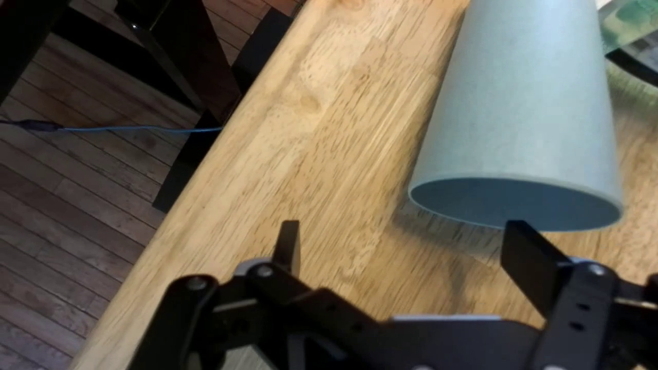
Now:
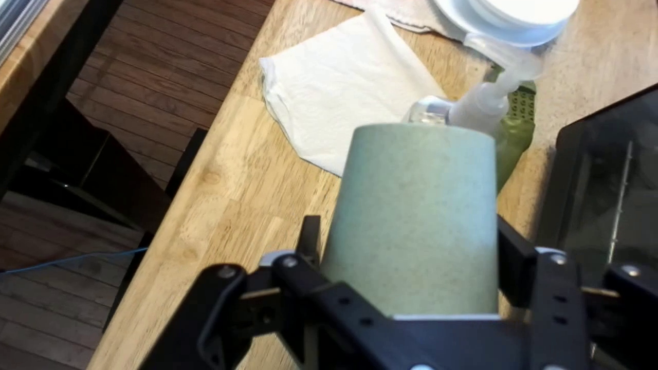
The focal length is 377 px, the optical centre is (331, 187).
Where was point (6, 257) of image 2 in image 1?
[66, 114]
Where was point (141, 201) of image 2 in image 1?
[208, 72]
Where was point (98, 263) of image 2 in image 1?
[152, 138]
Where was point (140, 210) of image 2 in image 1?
[205, 83]
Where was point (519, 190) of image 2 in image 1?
out of view
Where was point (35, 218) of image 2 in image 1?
[95, 79]
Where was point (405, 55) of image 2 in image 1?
out of view
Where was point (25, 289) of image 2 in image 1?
[82, 150]
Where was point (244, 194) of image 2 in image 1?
[393, 33]
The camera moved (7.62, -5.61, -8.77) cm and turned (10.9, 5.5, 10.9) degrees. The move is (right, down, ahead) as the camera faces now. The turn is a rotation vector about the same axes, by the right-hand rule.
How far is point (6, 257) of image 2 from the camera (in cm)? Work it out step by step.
Same point in image 1: (66, 114)
Lens distortion: small
Corrected for the turn = (66, 114) rotated by (-10.9, -5.5, -10.9) degrees = (7, 242)
Disparity in y = 242 − 257 = -15 px
Pixels from centre = 242 − 187 = 55 px
Depth = (focal length × move down − pixels from centre × move ahead) / disparity = (377 × (-5.61) − 55 × (-8.77)) / (-15) = (-2114.97 − (-482.35)) / (-15) = -1632.62 / (-15) = 108.8 cm
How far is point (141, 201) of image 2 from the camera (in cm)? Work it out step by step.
Same point in image 1: (208, 72)
Lens distortion: small
Corrected for the turn = (208, 72) rotated by (-10.9, -5.5, -10.9) degrees = (158, 172)
Disparity in y = 172 − 201 = -29 px
Pixels from centre = 172 − 187 = -15 px
Depth = (focal length × move down − pixels from centre × move ahead) / disparity = (377 × (-5.61) − (-15) × (-8.77)) / (-29) = (-2114.97 − 131.55) / (-29) = -2246.52 / (-29) = 77.5 cm
